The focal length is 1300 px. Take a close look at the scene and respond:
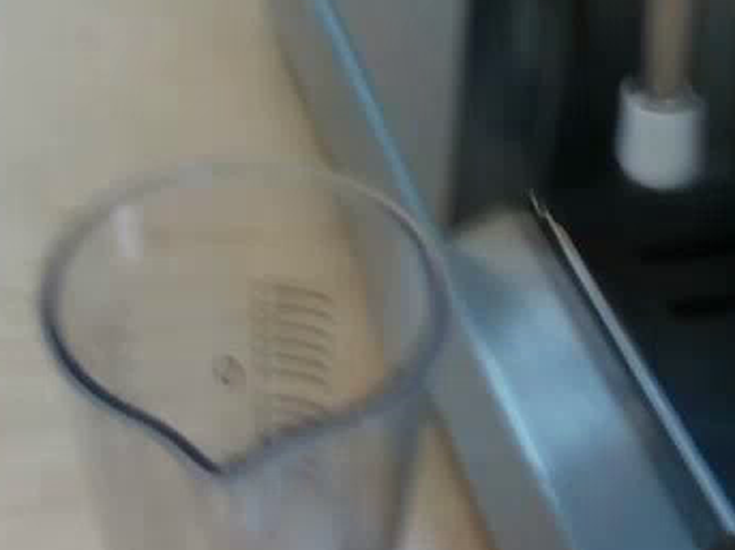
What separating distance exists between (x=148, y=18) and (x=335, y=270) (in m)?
0.26

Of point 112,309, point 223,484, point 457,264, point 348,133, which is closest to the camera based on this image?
point 223,484

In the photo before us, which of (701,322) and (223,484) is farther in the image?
(701,322)

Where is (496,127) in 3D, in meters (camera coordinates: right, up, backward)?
(0.025, 0.029, -0.261)

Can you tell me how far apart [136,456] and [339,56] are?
0.19 metres

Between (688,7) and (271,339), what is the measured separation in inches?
3.55

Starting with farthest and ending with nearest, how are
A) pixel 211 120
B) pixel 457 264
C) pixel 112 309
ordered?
pixel 211 120 > pixel 457 264 > pixel 112 309

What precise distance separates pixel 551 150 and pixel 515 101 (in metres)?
0.01

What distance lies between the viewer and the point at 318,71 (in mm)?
355

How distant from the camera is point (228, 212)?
189 millimetres

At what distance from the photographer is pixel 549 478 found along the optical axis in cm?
22.7

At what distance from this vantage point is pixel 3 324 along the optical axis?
32.0 cm

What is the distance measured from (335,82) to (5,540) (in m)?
0.14

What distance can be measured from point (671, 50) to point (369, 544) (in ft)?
0.34

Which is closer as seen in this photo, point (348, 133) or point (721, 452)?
point (721, 452)

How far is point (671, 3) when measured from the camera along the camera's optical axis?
22.4cm

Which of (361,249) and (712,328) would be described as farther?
(712,328)

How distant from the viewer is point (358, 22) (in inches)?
12.48

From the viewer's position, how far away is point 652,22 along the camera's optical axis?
22.9 cm

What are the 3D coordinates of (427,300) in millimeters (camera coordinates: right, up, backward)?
(8, -3, -169)

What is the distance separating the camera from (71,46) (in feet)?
1.36

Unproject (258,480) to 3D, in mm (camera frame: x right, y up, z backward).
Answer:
(-13, -25, -154)

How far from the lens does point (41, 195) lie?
1.176 feet
